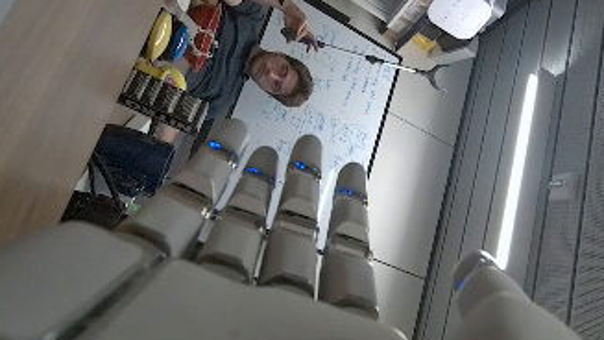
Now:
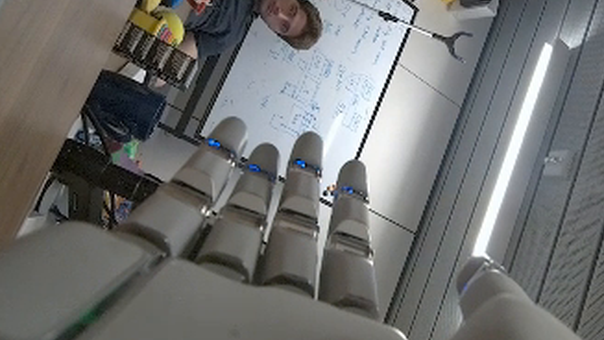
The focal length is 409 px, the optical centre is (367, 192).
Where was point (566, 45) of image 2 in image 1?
[550, 73]
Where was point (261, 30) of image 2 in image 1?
[253, 92]
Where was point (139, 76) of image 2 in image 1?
[145, 127]
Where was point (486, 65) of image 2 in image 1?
[473, 105]
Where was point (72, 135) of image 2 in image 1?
[80, 188]
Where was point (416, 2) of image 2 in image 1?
[399, 51]
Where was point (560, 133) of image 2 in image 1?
[560, 157]
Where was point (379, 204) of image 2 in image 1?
[386, 249]
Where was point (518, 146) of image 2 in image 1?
[519, 176]
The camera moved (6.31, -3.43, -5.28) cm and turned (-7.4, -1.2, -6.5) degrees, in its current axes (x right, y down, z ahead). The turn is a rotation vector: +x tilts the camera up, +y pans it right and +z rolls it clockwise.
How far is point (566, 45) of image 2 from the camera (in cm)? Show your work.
Same point in image 1: (550, 73)
Lens distortion: small, but non-square pixels can throw off triangulation
Depth by eye: about 212.6 cm
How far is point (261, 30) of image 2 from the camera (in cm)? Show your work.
Same point in image 1: (253, 92)
Lens distortion: small, but non-square pixels can throw off triangulation
Depth by eye: about 203.4 cm
